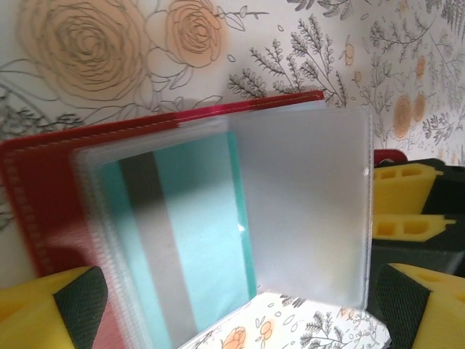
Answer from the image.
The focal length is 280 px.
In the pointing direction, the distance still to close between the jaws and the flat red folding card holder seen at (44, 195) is 0.6 centimetres.
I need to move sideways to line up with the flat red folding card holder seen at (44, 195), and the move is 6.1 centimetres left.
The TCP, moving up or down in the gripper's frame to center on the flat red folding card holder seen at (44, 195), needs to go 2.8 centimetres up.
